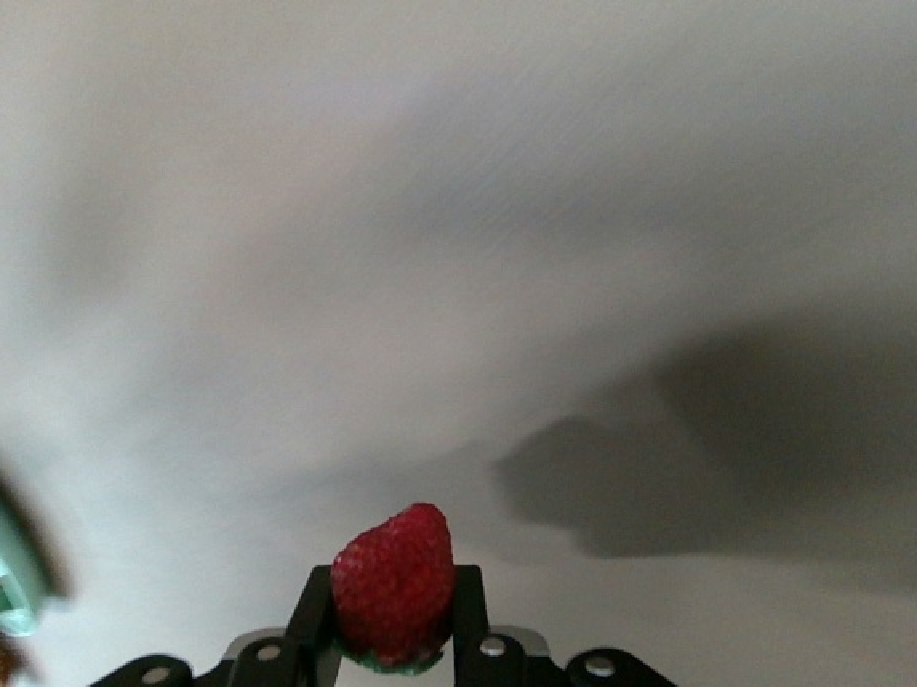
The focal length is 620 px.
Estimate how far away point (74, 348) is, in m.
0.274
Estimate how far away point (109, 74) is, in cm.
18.1
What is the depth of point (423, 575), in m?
0.133
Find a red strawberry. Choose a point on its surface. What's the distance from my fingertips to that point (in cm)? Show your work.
Where the fingertips would meet: pixel (396, 601), depth ~ 16.4 cm
Red strawberry: pixel (392, 577), depth ~ 13.1 cm
Ahead = object depth - fingertip depth = 13.1 - 16.4 = -3.3 cm
Right of the fingertips ~ 0.1 cm
Down from the fingertips ~ -1.7 cm
Straight-line distance = sqrt(ahead**2 + right**2 + down**2) = sqrt((-3.3)**2 + 0.1**2 + (-1.7)**2) = 3.7 cm
